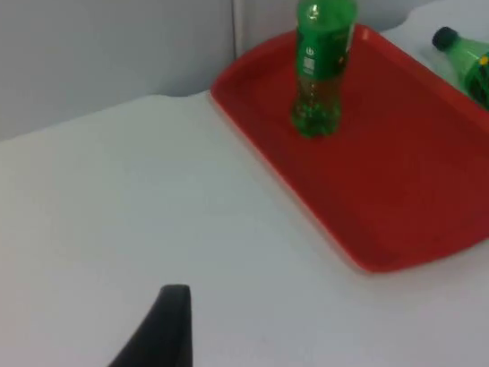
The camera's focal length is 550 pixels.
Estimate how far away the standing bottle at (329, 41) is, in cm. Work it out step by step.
True size ≈ 5.6 cm
Endpoints: (295, 39), (351, 43)
Apparent size = sqrt((351 - 295)^2 + (43 - 39)^2) = 56 px
Distance from the camera = focal length * true size / apparent size = 550 * 5.6 / 56 = 55.0 cm
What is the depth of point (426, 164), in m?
0.617
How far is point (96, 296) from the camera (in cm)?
54.5
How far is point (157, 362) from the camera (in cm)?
8.4
